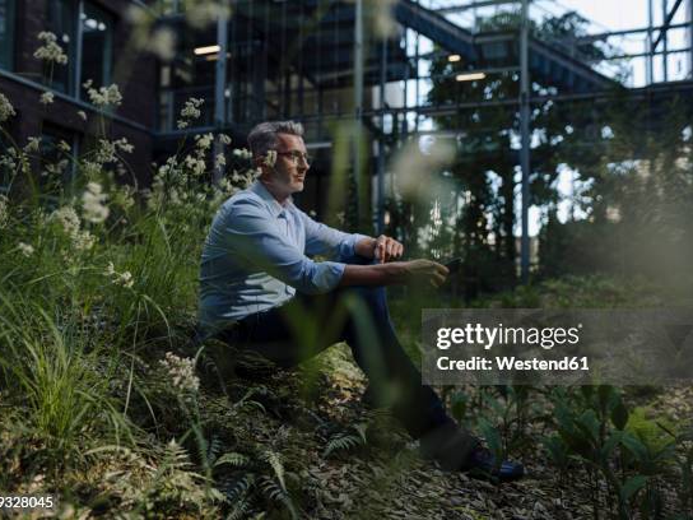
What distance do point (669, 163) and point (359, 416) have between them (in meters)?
7.01

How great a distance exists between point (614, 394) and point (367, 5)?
969 cm

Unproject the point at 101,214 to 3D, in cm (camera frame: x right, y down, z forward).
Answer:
(-45, -8, 116)

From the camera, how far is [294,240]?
2650 mm

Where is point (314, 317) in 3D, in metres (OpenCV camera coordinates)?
(-0.11, 0.20, 2.21)

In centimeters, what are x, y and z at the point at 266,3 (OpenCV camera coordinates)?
(-160, -515, 1257)

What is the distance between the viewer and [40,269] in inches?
74.7

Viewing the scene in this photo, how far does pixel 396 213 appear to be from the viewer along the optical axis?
930 cm

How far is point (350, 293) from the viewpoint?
2160mm

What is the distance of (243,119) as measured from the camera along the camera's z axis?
40.6ft

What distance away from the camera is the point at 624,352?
4725mm

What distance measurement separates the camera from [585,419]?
2.18m

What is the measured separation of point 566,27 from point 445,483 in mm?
10526

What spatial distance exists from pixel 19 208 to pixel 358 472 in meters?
1.42

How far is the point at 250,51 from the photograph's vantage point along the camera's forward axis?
1278cm

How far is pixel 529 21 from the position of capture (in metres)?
10.3

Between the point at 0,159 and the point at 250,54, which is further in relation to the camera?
the point at 250,54

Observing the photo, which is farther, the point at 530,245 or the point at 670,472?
the point at 530,245

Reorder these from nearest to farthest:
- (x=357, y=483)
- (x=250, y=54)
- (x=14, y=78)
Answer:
1. (x=357, y=483)
2. (x=14, y=78)
3. (x=250, y=54)

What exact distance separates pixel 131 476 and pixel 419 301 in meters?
1.97

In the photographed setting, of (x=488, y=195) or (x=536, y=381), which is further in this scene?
(x=488, y=195)

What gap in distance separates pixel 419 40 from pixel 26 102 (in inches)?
262

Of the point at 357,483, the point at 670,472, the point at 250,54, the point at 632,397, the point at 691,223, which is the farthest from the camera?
the point at 250,54
